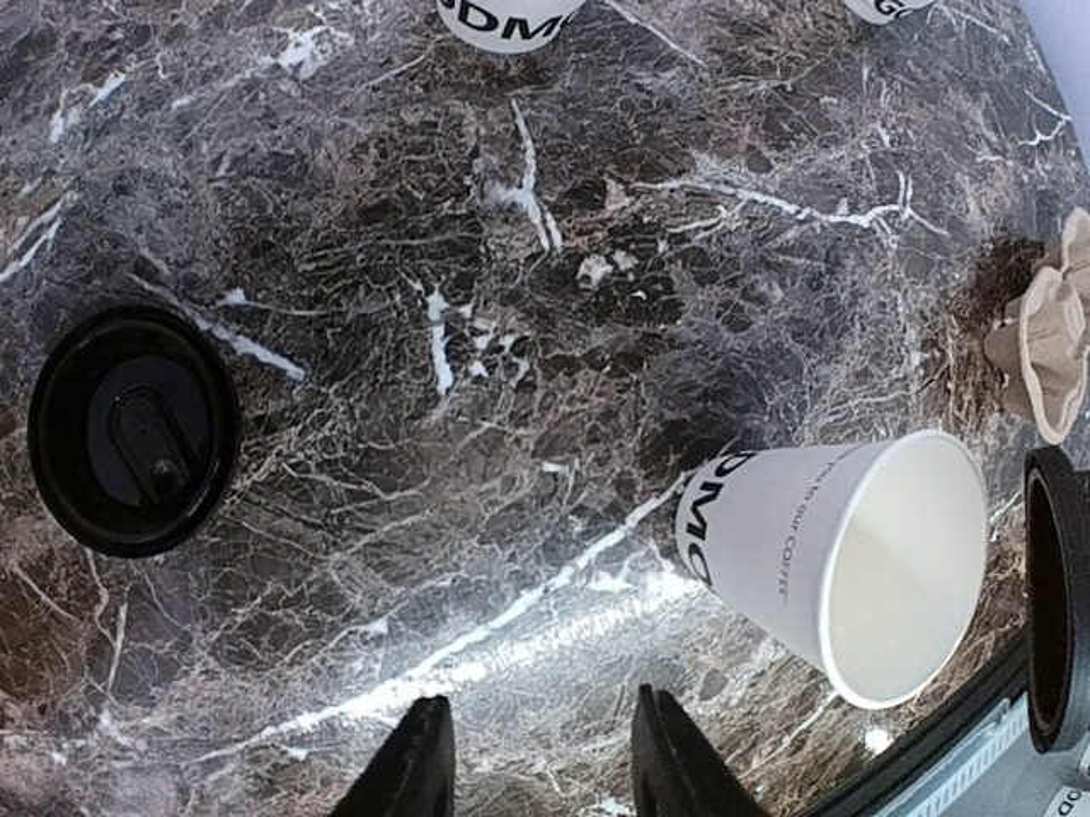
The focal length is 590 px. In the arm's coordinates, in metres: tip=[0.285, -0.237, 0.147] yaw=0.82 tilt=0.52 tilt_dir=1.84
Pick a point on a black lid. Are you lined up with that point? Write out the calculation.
Black lid: pixel (133, 407)
Spot straight below the gripper: (444, 557)
Offset right in the image ≈ -0.121 m
Offset up in the image ≈ 0.061 m
Image right, in the arm's axes = (cos(yaw), sin(yaw)) = (cos(0.82), sin(0.82)) = (0.682, 0.731)
Image up, in the arm's axes = (-sin(yaw), cos(yaw)) = (-0.731, 0.682)
Move = offset right * image right + offset up * image up = -0.121 * (0.682, 0.731) + 0.061 * (-0.731, 0.682) = (-0.127, -0.047) m
Target = tip + move = (0.285, -0.237) + (-0.127, -0.047) = (0.158, -0.284) m
Distance to move = sqrt((-0.127)^2 + (-0.047)^2) = 0.135 m
Lined up (within 0.02 m)? 0.135 >= 0.02, so no
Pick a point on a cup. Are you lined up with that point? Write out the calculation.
Cup: pixel (903, 552)
Spot straight below the gripper: (444, 557)
Offset right in the image ≈ 0.132 m
Offset up in the image ≈ 0.007 m
Image right, in the arm's axes = (cos(yaw), sin(yaw)) = (cos(0.82), sin(0.82)) = (0.682, 0.731)
Image up, in the arm's axes = (-sin(yaw), cos(yaw)) = (-0.731, 0.682)
Move = offset right * image right + offset up * image up = 0.132 * (0.682, 0.731) + 0.007 * (-0.731, 0.682) = (0.085, 0.101) m
Target = tip + move = (0.285, -0.237) + (0.085, 0.101) = (0.370, -0.136) m
Distance to move = sqrt(0.085^2 + 0.101^2) = 0.132 m
Lined up (within 0.02 m)? 0.132 >= 0.02, so no
